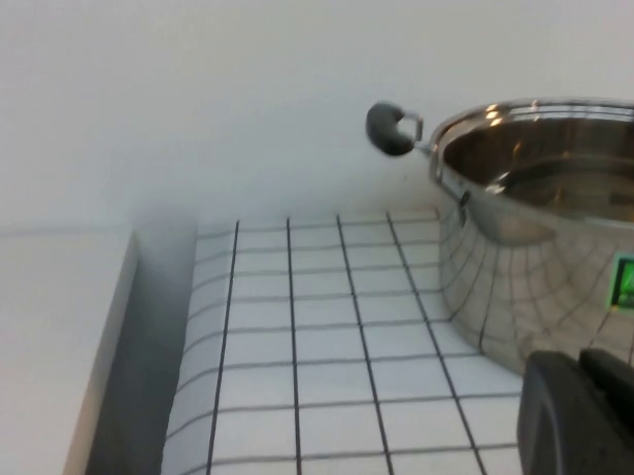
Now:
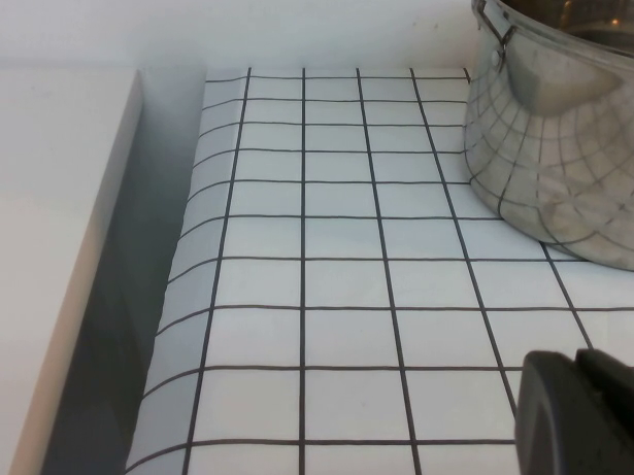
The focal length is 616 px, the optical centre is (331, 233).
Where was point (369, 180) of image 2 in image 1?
[356, 323]
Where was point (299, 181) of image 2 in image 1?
[289, 328]
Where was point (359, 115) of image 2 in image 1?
[342, 261]
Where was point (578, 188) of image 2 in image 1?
[550, 324]
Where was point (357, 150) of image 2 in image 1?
[342, 294]
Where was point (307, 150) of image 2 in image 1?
[295, 297]
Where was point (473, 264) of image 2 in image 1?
[461, 401]
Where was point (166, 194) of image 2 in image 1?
[159, 344]
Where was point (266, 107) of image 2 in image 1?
[254, 258]
